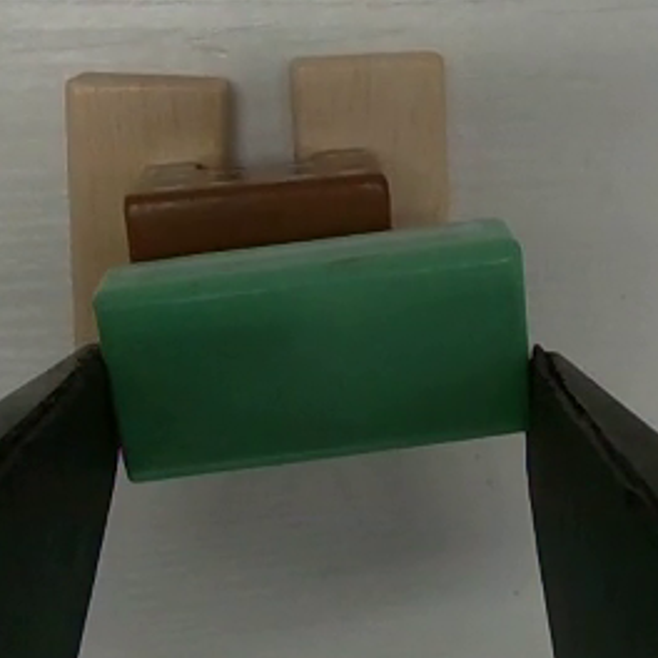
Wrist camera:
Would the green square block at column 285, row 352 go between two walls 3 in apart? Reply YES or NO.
YES.
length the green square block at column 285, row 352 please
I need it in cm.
5.9 cm.
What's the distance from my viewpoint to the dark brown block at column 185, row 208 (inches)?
6.3 in.
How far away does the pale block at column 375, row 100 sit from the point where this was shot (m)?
0.189 m.
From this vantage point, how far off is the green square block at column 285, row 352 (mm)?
138 mm.
